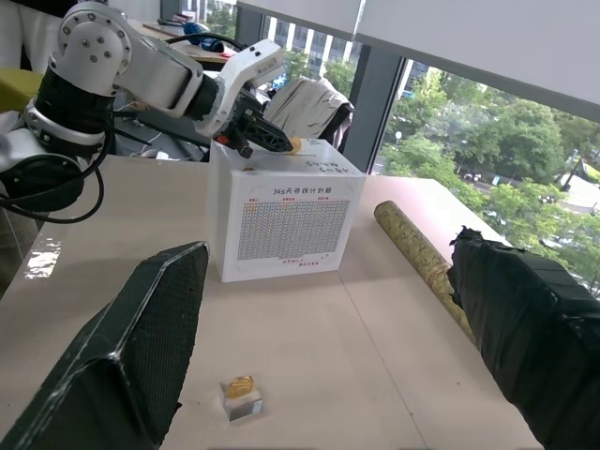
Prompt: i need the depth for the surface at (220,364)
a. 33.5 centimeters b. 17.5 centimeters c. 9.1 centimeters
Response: a. 33.5 centimeters

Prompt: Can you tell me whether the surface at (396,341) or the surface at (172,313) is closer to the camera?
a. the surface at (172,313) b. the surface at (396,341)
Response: a. the surface at (172,313)

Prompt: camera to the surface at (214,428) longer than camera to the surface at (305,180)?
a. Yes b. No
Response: b. No

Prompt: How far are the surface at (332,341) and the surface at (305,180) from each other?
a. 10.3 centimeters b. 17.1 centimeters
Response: b. 17.1 centimeters

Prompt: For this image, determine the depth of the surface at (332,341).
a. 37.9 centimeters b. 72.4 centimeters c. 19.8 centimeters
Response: a. 37.9 centimeters

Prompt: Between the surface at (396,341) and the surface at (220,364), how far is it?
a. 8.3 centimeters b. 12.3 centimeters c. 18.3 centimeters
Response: c. 18.3 centimeters

